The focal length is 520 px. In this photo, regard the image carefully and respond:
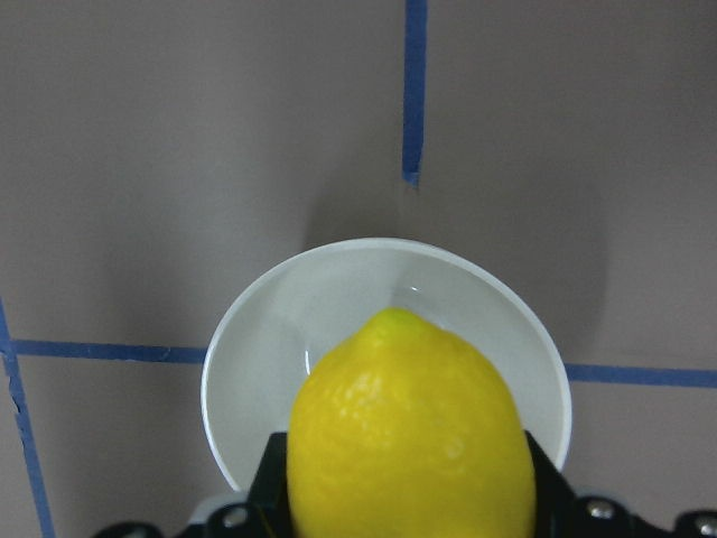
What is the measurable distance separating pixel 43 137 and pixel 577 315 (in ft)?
0.949

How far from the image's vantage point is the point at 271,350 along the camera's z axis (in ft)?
0.822

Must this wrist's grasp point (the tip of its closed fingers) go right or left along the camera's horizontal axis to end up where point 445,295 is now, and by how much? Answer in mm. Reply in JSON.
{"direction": "right", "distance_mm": 30}

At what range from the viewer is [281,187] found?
0.859ft

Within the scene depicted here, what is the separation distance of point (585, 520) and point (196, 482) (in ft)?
0.888

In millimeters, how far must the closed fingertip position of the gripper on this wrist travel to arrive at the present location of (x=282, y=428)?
116

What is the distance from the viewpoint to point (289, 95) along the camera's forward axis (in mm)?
248

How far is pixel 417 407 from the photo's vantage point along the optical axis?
12.3cm

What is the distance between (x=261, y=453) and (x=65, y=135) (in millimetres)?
190

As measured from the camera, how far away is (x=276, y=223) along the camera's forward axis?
26.8 cm

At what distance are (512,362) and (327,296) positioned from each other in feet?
0.308

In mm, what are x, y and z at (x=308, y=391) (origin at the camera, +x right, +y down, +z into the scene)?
(-14, 32, 139)

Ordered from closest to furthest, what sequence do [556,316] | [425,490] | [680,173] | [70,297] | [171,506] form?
[425,490] → [680,173] → [556,316] → [70,297] → [171,506]

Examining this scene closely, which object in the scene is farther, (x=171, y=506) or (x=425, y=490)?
(x=171, y=506)

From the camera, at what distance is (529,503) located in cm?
12.5

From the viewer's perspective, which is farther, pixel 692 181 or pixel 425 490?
pixel 692 181

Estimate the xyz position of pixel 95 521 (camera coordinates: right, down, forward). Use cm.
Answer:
(-17.3, 16.4, 33.9)

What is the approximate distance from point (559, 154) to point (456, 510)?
6.98 inches

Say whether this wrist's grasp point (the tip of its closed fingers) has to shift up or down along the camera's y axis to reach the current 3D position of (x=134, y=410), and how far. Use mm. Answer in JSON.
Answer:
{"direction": "down", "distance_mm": 26}

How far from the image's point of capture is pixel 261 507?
11.5cm

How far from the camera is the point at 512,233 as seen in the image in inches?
9.92

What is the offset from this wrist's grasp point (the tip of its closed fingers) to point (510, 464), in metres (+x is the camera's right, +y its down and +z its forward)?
(0.024, -0.011, -0.036)

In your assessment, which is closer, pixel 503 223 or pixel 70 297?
pixel 503 223

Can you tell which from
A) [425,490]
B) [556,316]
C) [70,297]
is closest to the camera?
[425,490]

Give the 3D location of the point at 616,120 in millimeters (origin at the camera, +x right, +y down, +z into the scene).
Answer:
(115, -67, 232)

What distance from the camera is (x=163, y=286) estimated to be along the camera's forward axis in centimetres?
28.6
